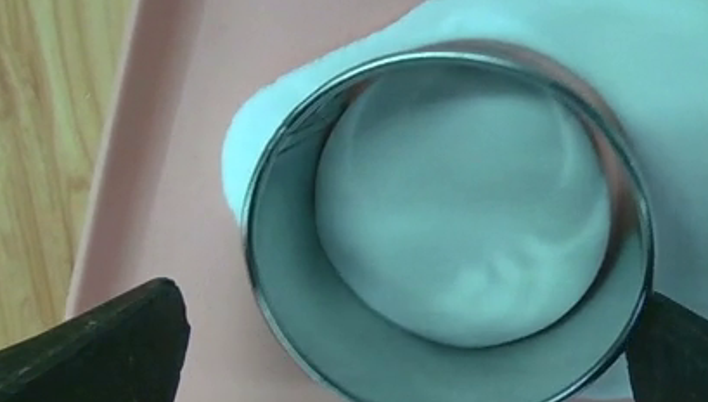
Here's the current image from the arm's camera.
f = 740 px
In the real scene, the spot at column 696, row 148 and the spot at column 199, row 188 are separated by 109 millimeters, point to point.
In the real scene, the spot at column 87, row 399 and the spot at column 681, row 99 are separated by 112 millimeters, point to point.
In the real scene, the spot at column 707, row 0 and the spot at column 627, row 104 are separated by 23 millimeters, point to point.
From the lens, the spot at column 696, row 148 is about 133 millimeters away.
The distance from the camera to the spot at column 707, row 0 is 127 millimeters.
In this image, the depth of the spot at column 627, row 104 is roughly 134 millimeters.
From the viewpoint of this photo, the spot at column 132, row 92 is 176 millimeters away.
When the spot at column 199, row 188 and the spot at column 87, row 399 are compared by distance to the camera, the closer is the spot at column 87, row 399.
